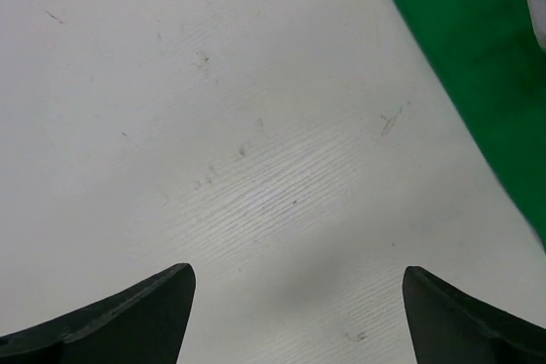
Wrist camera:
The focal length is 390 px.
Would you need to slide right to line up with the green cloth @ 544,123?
Yes.

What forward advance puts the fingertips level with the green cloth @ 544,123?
~20.0 cm.

